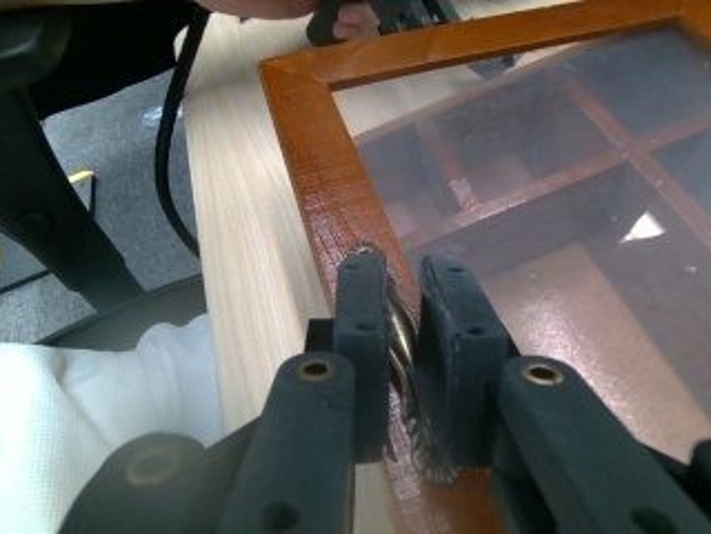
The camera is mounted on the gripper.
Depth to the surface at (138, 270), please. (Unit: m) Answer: 1.208 m
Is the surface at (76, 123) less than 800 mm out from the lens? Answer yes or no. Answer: no
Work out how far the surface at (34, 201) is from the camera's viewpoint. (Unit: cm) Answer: 38.2 cm
